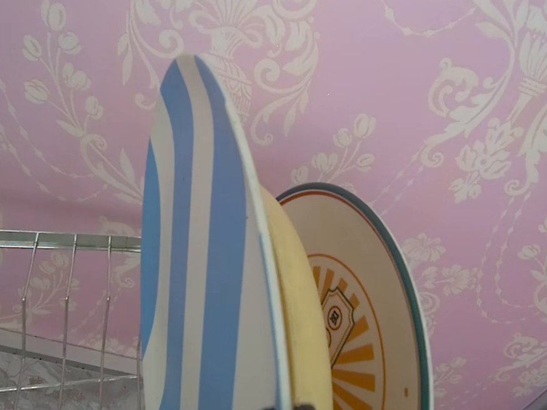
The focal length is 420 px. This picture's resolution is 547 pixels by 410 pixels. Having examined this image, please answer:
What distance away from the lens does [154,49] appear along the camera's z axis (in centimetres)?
37.9

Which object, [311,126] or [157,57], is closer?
[157,57]

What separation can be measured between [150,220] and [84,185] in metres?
0.282

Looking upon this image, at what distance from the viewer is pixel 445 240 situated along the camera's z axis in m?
0.491

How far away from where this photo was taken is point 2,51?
1.264 ft

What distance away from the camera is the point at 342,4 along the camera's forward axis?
351 mm

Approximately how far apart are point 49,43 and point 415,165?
0.367 m

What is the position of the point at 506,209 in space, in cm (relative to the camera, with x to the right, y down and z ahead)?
(25.8, 0.4, 46.3)

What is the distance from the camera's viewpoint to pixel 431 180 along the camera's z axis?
1.461 feet

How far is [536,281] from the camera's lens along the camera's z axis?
0.522 meters

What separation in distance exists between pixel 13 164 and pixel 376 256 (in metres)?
0.414

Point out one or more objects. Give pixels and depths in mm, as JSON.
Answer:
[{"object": "yellow plate", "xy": [300, 304], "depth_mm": 139}, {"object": "orange sunburst plate", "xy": [381, 317], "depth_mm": 204}]

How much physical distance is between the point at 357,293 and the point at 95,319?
1.542ft

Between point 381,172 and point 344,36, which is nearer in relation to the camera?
point 344,36

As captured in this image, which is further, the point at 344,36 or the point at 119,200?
the point at 119,200

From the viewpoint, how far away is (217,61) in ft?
1.256

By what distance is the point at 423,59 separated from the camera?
37.4cm

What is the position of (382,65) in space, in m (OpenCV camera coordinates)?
(0.100, -0.119, 0.379)
